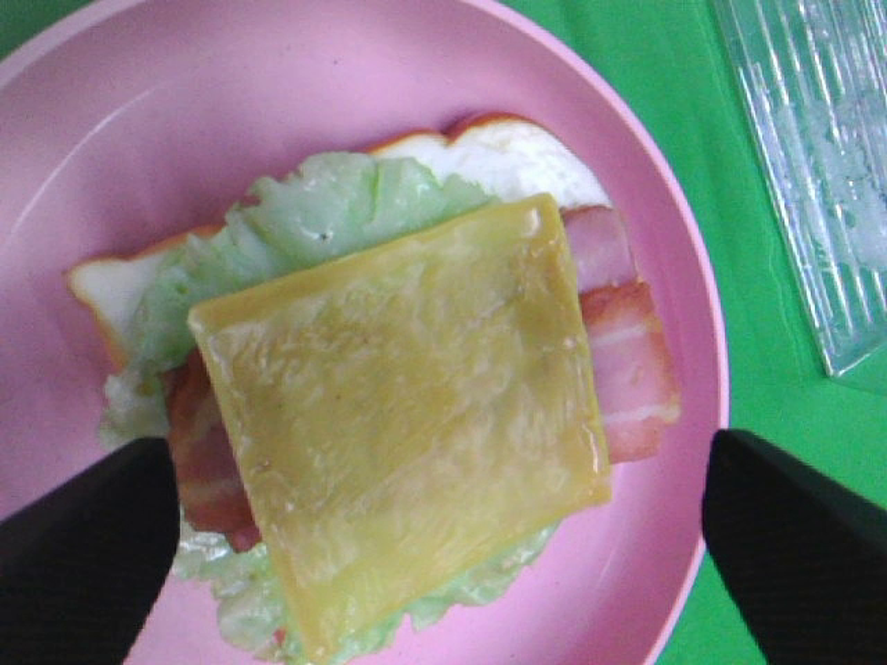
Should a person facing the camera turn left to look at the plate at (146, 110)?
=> No
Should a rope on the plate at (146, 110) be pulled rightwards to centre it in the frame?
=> Yes
